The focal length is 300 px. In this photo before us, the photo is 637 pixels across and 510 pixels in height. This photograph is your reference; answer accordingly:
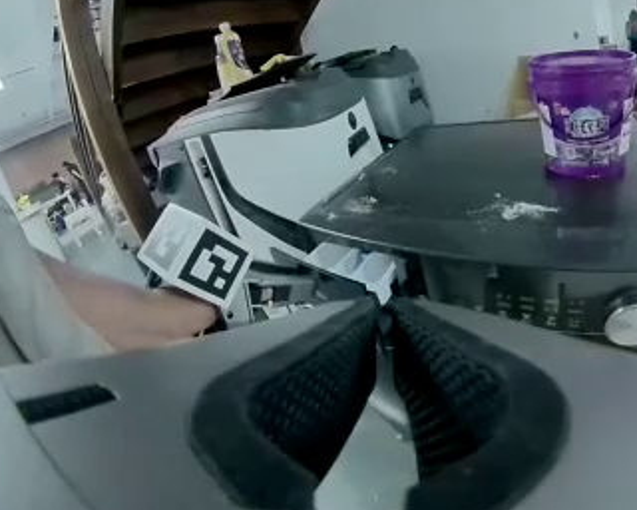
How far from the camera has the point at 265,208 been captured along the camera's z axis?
0.829m

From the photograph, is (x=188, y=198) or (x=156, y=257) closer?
(x=156, y=257)

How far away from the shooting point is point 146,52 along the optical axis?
1.327m

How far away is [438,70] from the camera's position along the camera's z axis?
4.481ft

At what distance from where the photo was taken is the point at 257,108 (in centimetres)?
70.0

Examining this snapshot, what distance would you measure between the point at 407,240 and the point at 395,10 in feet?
5.454

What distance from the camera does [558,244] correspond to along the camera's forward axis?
0.277 metres

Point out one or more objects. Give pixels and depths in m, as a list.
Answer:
- purple bucket (586, 112): 0.265 m

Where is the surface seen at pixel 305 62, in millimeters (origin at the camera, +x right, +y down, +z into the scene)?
(-58, -540, 745)

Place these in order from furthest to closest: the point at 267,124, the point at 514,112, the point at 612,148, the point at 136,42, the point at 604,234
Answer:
1. the point at 136,42
2. the point at 514,112
3. the point at 267,124
4. the point at 612,148
5. the point at 604,234

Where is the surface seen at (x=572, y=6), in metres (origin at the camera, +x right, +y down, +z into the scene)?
(1.218, -1.136, 0.771)

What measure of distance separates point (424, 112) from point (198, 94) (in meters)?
1.487

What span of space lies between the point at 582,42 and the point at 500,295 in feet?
5.688

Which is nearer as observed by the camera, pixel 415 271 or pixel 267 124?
pixel 415 271

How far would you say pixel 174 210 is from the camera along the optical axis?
300 mm

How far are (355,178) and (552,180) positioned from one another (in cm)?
39.3

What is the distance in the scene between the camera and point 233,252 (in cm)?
30.1

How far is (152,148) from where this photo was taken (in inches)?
37.63
